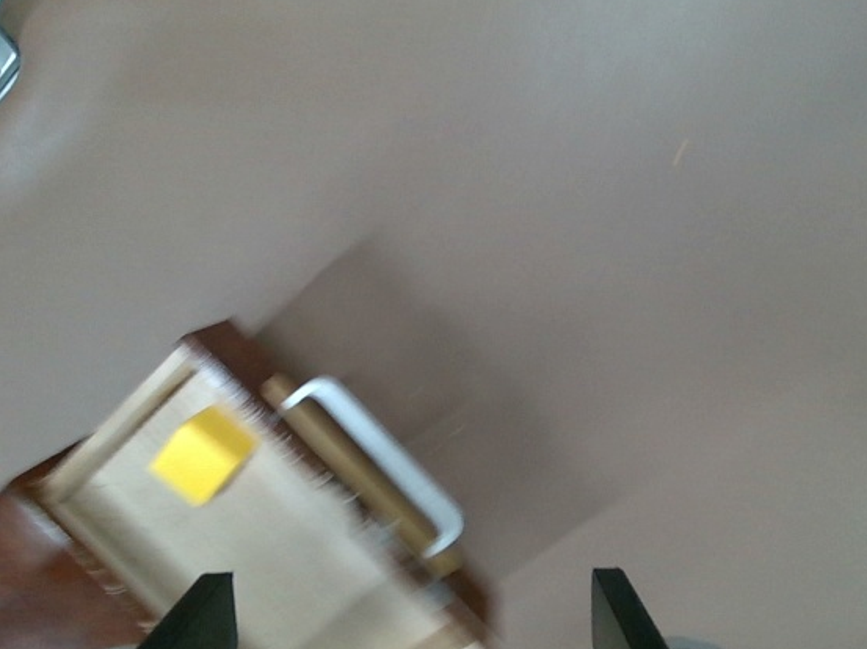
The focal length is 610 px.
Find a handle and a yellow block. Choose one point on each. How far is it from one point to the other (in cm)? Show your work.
Handle: at (350, 414), depth ≈ 46.7 cm
Yellow block: at (207, 449), depth ≈ 44.1 cm
Offset across the image ≈ 10.3 cm
Depth offset = 46.7 − 44.1 = 2.6 cm
Total distance = √(offset across the image² + depth offset²) = √(10.3² + 2.6²) = 10.6 cm
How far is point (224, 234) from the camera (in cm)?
56.4
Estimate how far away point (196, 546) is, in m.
0.53
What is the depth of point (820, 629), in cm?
59.5
